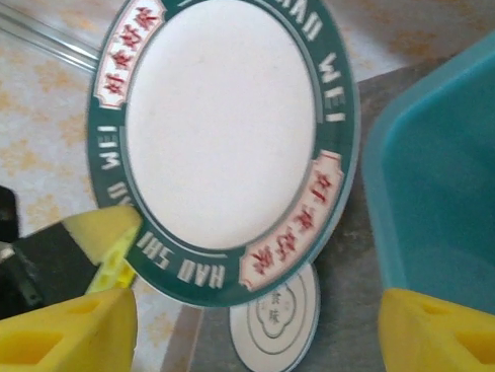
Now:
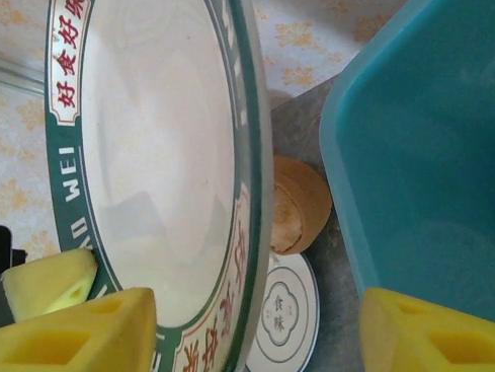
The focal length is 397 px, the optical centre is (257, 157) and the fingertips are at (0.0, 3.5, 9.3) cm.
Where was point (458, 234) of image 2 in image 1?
[472, 262]
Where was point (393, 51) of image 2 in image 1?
[451, 89]
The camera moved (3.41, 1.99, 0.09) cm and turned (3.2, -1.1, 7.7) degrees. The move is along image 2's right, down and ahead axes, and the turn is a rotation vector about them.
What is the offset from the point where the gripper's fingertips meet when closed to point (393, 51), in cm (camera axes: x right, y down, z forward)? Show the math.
Same point in image 1: (451, 89)
Lens distortion: small
With the camera's turn undone = (451, 89) rotated by (-3.2, 1.1, -7.7) degrees = (449, 85)
Shift in x = 449 - 393 = 56 px
Pixels from centre = 449 - 257 = 192 px
Depth = (focal length * move right - pixels from centre * move ahead) / shift = (397 * 3.41 - 192 * 0.09) / 56 = (1353.77 - 17.28) / 56 = 1336.49 / 56 = 23.9 cm
Right of the camera = (x - centre x) * depth / focal length = (393 - 257) * 23.9 / 397 = 8.2 cm
Down from the camera = (y - centre y) * depth / focal length = (51 - 157) * 23.9 / 397 = -6.4 cm
Offset = (right, down, depth) - fingertips = (8.2, -6.4, 23.9) - (0.0, 3.5, 9.3) = (8.2, -9.9, 14.6) cm
Would the fingertips close on that exact spot? no
